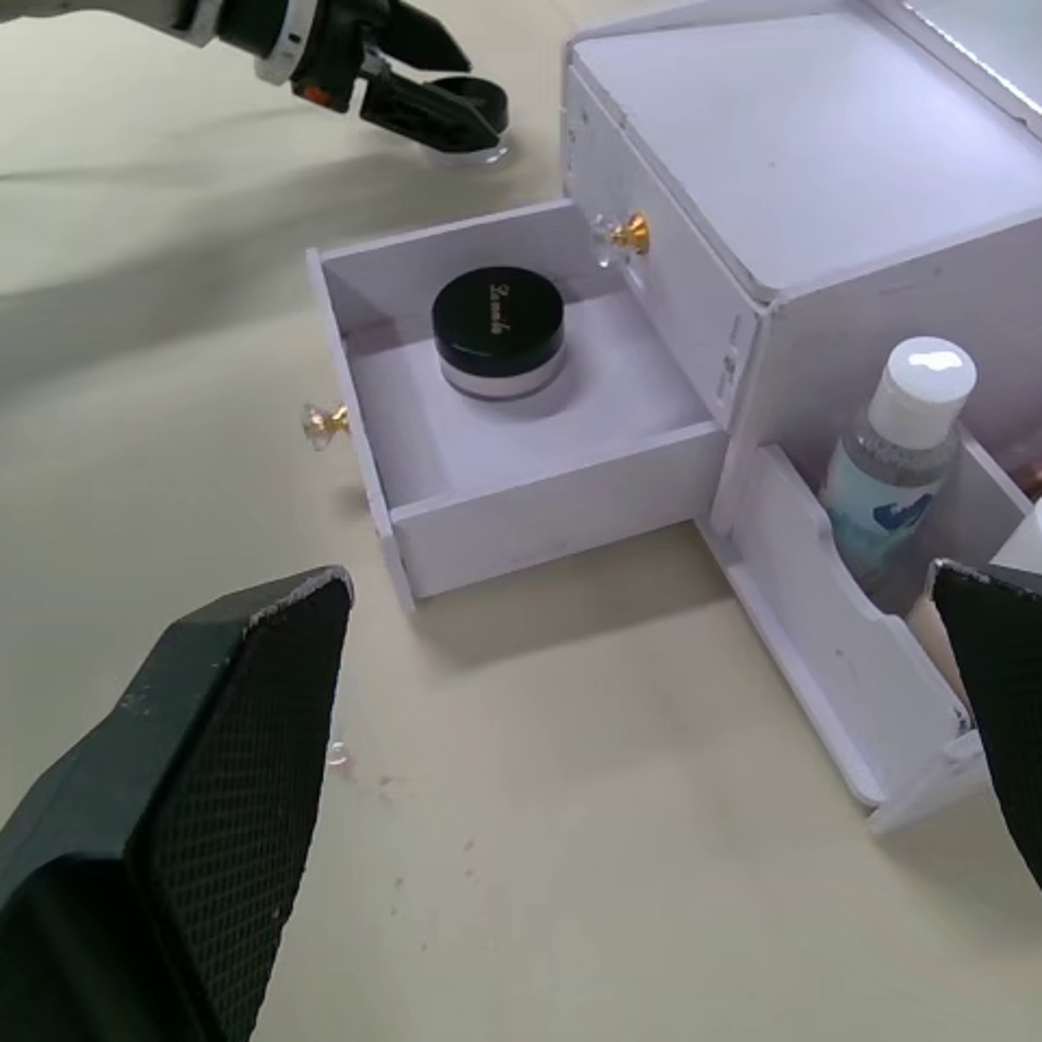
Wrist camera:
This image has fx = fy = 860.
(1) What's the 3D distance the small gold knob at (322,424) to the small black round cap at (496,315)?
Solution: 3.1 in
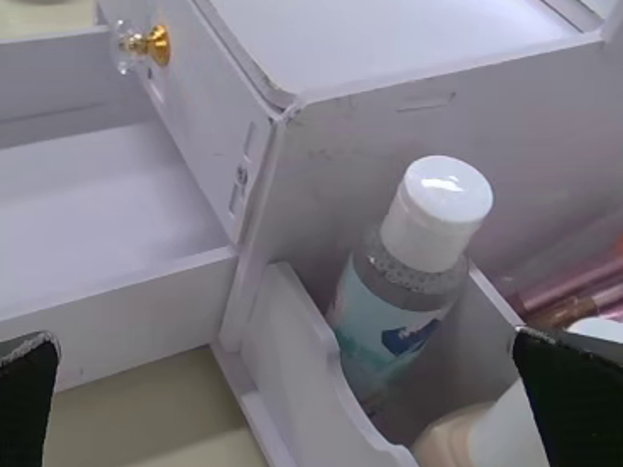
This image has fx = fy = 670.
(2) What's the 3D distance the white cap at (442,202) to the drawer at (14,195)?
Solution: 7.2 in
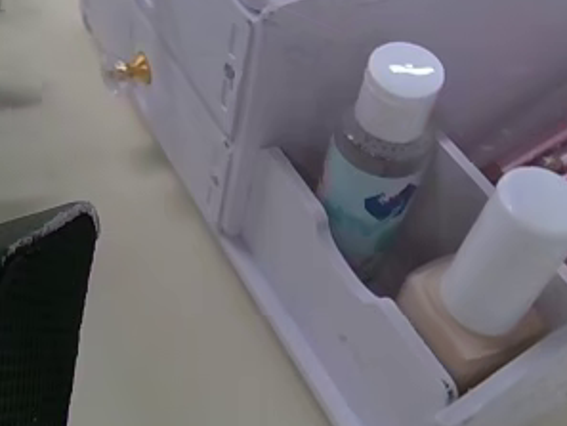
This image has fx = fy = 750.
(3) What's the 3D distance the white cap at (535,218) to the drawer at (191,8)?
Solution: 5.3 in
